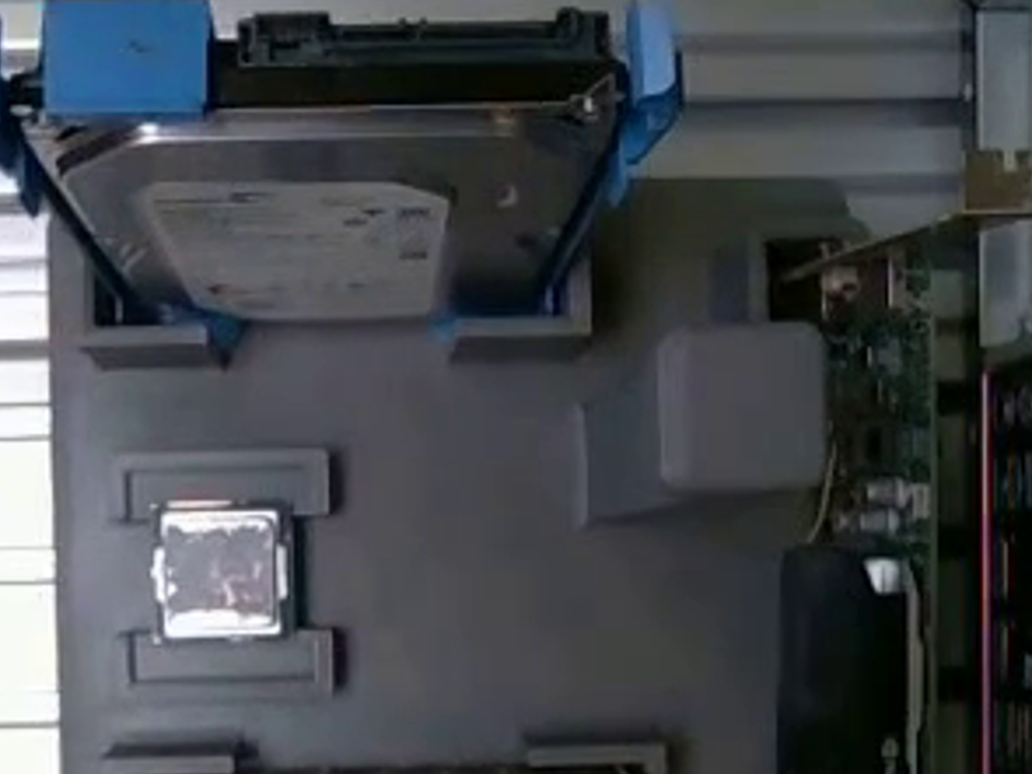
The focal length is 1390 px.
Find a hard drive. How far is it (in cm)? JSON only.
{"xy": [313, 166], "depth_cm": 24.0}
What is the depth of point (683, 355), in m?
0.235
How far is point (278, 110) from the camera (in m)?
0.222
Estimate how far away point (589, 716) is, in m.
0.370
